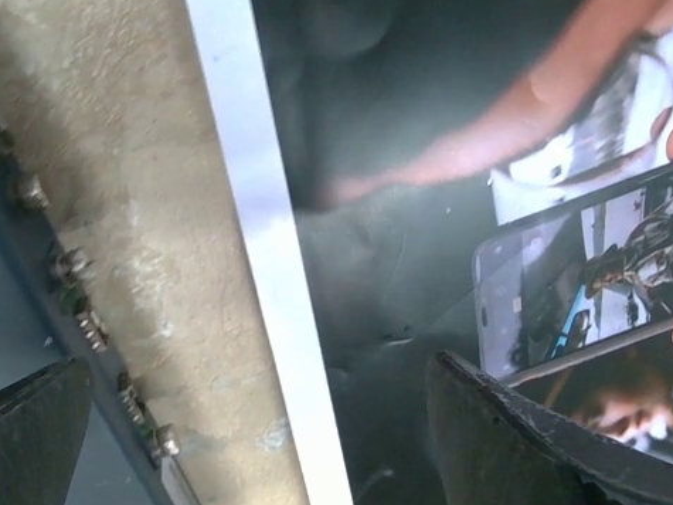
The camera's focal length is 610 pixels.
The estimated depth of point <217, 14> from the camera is sixteen centimetres.
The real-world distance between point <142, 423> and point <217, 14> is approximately thirteen centimetres.
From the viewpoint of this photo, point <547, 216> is twenty-one centimetres away.
